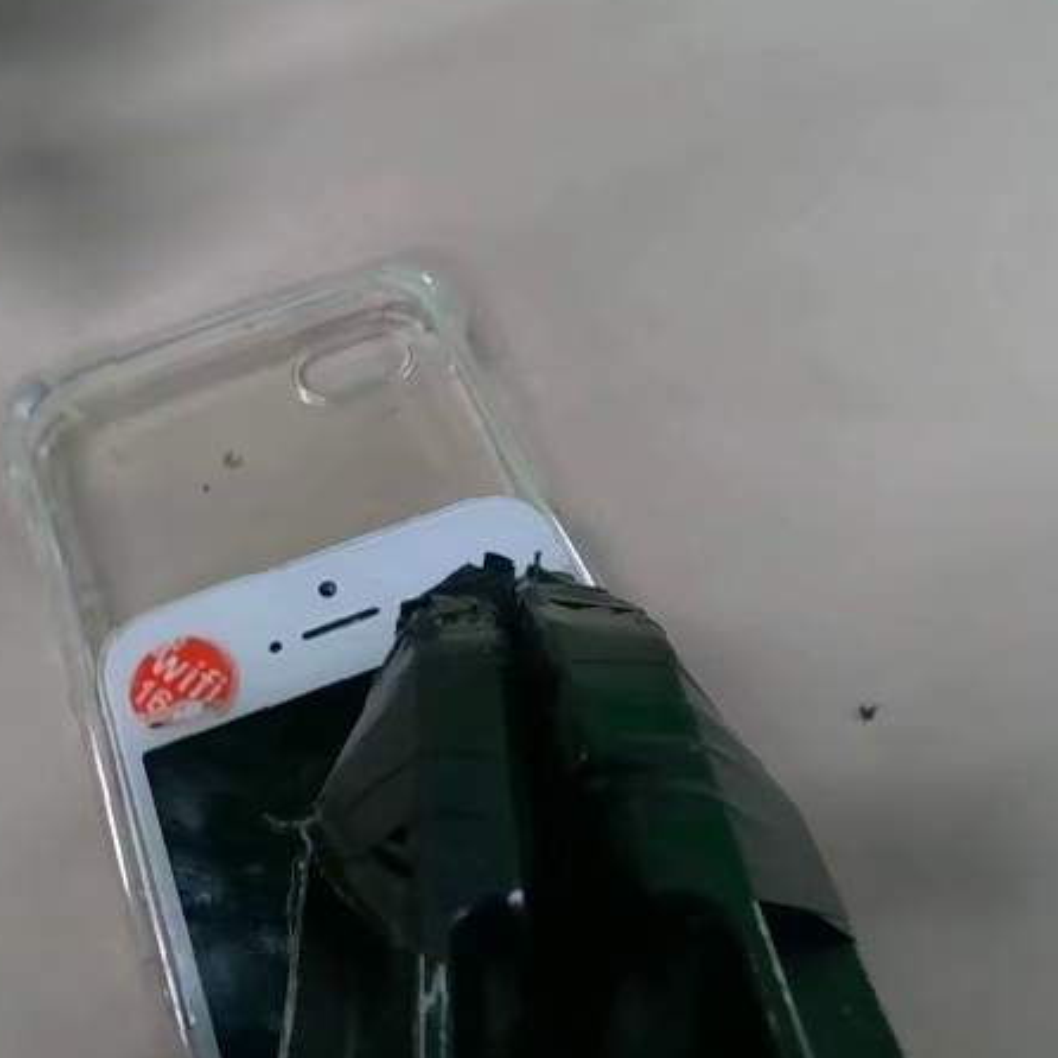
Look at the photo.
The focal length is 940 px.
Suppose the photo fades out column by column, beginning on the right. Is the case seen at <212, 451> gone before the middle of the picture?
no
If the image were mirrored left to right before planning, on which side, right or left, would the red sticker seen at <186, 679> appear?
right
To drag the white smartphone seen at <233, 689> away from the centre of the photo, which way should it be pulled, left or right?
left
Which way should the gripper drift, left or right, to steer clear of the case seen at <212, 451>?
right
